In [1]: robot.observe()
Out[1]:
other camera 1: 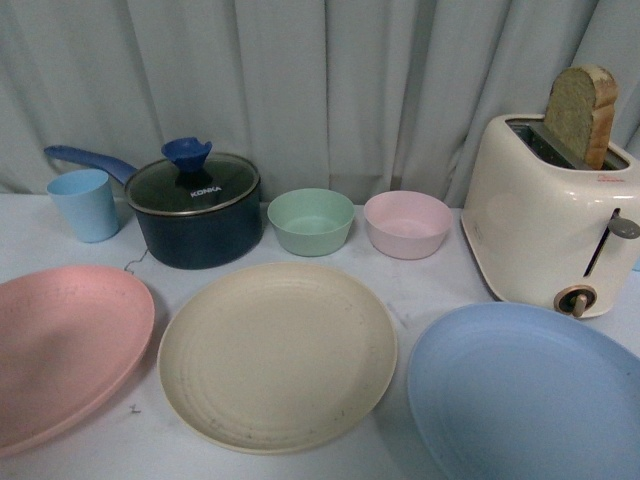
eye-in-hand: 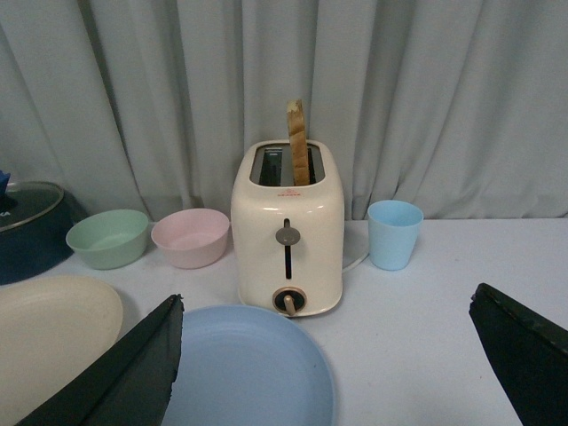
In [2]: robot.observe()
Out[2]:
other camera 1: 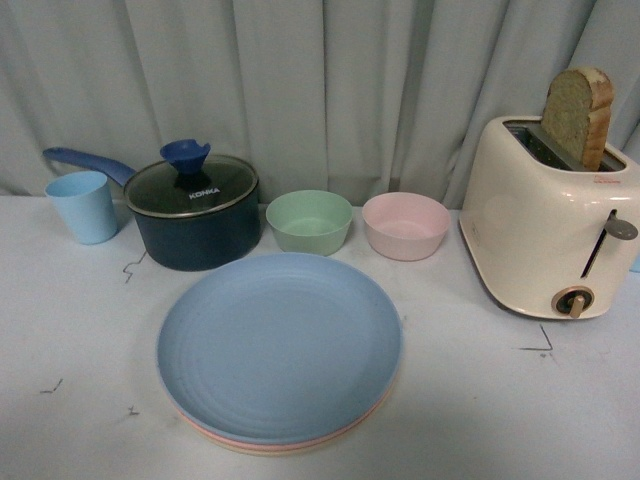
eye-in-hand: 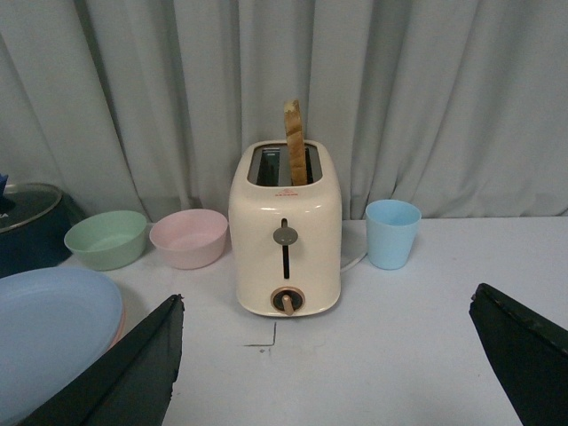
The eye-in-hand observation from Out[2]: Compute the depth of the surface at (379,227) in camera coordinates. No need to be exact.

0.48 m

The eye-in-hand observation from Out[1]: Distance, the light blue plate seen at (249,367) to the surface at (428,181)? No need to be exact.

0.40 m

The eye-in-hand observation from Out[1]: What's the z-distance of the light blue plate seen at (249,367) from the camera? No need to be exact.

0.37 m

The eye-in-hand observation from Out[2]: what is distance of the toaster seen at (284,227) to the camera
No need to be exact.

0.35 m

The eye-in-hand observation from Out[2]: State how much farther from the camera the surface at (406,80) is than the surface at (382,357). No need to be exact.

0.09 m

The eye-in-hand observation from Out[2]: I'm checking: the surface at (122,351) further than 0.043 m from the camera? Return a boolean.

True

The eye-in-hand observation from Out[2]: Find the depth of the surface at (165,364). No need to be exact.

0.09 m

